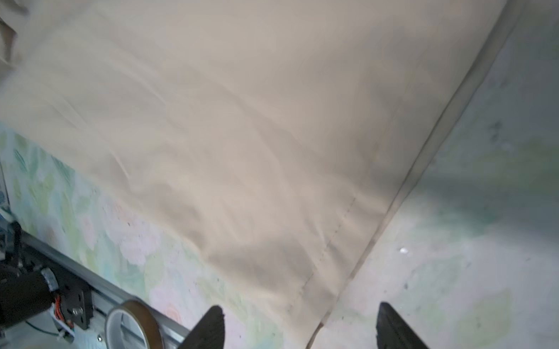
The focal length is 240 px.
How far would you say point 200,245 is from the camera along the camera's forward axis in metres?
0.24

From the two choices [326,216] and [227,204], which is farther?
[227,204]

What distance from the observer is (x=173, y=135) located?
23.2cm

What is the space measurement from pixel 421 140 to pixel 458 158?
21 millimetres

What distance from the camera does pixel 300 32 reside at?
159 mm

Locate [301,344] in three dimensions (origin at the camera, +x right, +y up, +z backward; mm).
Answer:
(19, -134, -199)

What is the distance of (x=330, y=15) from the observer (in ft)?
0.49

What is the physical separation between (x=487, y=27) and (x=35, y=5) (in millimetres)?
397

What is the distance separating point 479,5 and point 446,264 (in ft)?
0.44

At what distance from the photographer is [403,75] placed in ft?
0.45

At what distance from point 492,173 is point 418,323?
0.10 m

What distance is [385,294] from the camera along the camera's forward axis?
159 mm

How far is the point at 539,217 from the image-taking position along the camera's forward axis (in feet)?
0.38

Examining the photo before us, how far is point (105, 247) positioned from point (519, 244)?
1.384ft

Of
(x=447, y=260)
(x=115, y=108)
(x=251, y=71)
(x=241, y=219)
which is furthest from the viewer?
(x=115, y=108)

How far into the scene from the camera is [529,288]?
0.395 feet

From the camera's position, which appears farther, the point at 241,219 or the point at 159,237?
the point at 159,237

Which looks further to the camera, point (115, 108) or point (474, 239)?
point (115, 108)

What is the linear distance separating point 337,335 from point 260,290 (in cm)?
7.1

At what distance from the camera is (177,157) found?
234 millimetres

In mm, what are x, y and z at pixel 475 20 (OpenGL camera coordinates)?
(101, 74, -117)

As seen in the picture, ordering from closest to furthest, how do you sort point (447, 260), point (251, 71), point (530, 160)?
point (530, 160), point (447, 260), point (251, 71)

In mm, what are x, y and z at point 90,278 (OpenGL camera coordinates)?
(-274, -142, -367)
